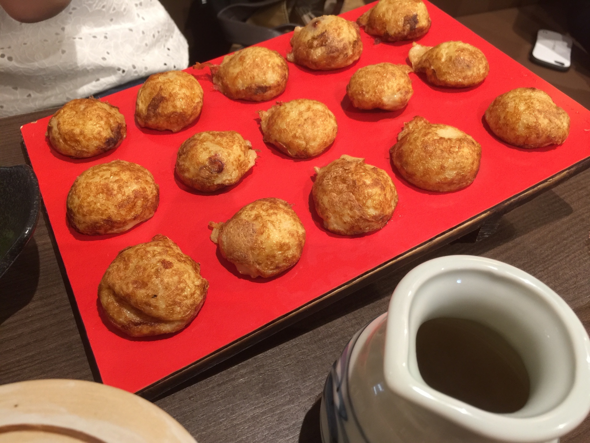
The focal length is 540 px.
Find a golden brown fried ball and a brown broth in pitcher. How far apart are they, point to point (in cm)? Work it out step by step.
Golden brown fried ball: at (151, 288), depth ≈ 24.0 cm
Brown broth in pitcher: at (471, 365), depth ≈ 16.9 cm
Offset in the image plane ≈ 12.0 cm
Depth offset = 24.0 − 16.9 = 7.1 cm
Straight-line distance = √(offset in the image plane² + depth offset²) = √(12.0² + 7.1²) = 13.9 cm
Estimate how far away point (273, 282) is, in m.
0.262
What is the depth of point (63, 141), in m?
0.302
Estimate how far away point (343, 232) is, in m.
0.276
